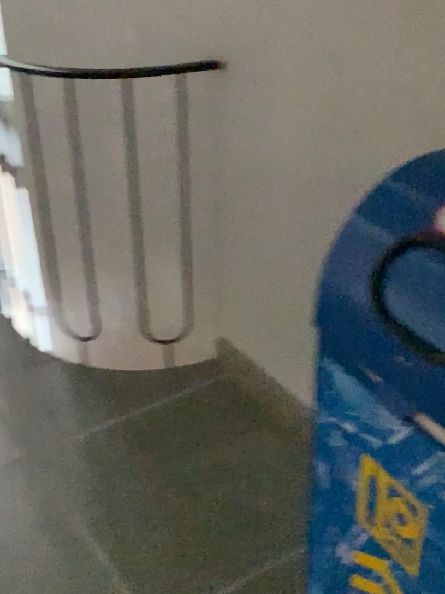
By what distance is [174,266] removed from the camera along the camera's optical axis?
2904 millimetres

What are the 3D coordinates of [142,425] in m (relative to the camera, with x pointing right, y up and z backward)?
(-0.22, -0.36, -2.43)

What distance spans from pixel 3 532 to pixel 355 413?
124 cm

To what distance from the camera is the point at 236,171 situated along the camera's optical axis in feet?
7.70

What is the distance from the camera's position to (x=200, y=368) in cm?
266

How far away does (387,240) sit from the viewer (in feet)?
3.60

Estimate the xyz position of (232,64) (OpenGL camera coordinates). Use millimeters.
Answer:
(26, 594, -2247)

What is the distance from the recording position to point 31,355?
9.00ft

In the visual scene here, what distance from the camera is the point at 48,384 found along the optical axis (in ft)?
8.55

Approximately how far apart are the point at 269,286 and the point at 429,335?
138cm

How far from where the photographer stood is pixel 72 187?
350cm

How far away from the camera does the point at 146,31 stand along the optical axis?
257 cm

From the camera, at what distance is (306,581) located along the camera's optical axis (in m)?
1.65

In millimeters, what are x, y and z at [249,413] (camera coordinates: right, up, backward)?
(75, -329, -2452)

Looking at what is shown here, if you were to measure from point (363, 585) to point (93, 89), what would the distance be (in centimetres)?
223
